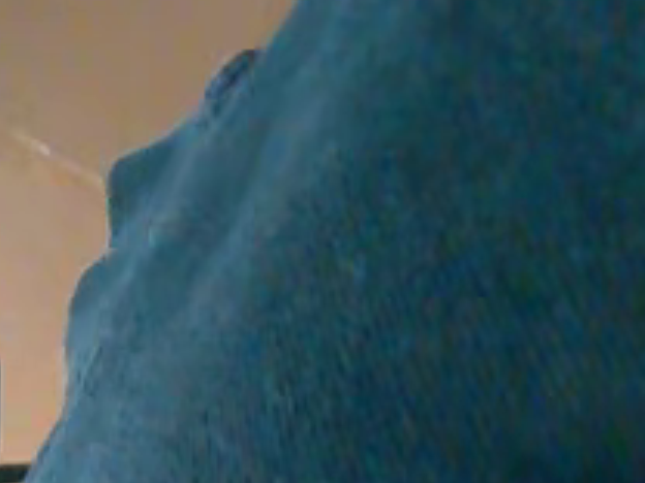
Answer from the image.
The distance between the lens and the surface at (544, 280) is 8.1 centimeters.
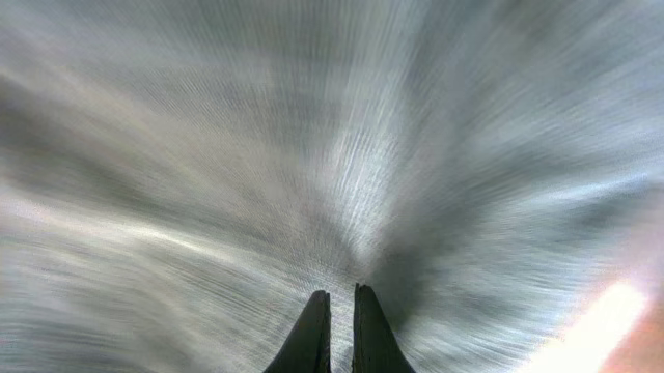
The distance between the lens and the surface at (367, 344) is 6.6 centimeters.
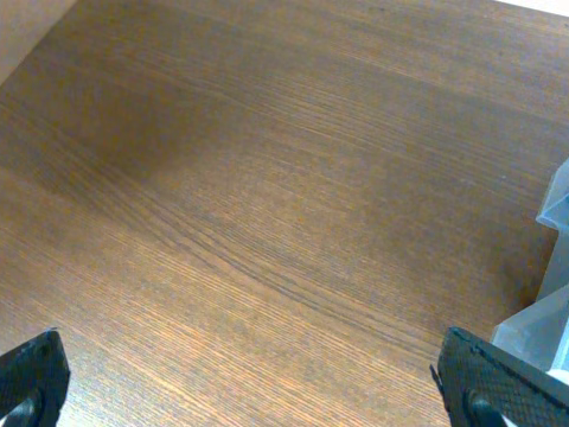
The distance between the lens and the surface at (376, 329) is 32.1 centimeters.
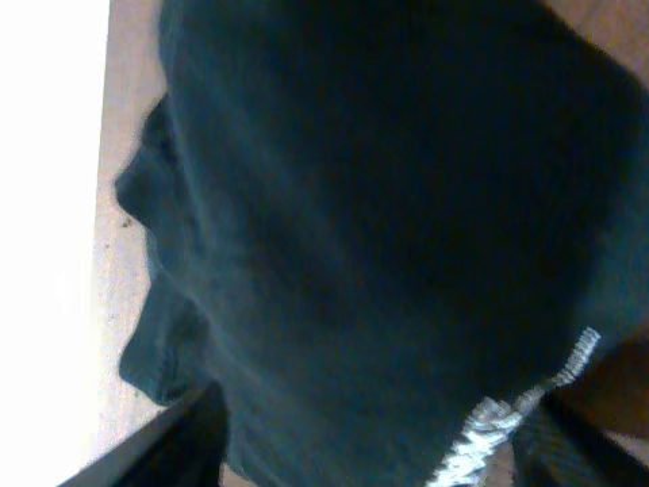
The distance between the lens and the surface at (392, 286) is 7.3 centimeters.
